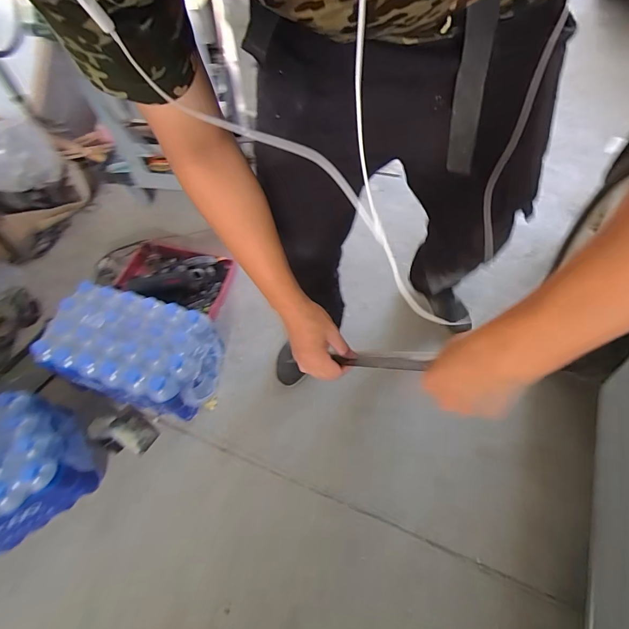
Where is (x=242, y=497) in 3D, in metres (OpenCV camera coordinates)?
(-0.173, 0.435, 0.867)

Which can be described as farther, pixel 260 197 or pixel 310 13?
pixel 260 197

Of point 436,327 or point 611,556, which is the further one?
point 436,327

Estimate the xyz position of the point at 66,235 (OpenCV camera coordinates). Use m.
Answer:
(-0.899, -0.287, 1.318)

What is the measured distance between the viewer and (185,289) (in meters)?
1.183

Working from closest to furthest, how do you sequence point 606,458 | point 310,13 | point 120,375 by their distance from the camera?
1. point 310,13
2. point 606,458
3. point 120,375

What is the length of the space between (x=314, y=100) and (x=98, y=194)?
121.9 centimetres

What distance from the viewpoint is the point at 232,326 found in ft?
3.581

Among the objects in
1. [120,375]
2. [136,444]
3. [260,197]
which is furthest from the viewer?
[136,444]

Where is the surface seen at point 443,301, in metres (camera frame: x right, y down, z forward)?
(0.379, -0.038, 1.073)

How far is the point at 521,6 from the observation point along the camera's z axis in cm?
39.3

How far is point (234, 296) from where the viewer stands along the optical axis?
1123 mm

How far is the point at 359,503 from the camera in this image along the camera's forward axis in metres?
0.875

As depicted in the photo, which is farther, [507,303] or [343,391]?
[507,303]

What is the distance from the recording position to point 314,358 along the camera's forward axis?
520 millimetres

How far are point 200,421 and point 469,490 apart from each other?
2.289 feet

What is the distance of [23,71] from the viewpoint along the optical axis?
0.968 m

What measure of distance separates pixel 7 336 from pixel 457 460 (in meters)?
1.329

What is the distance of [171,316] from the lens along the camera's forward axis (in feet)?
3.008

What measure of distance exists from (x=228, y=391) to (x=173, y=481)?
0.856 ft

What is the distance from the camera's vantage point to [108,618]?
2.531ft

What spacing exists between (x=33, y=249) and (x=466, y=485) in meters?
1.543

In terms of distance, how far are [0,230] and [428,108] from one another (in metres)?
1.436
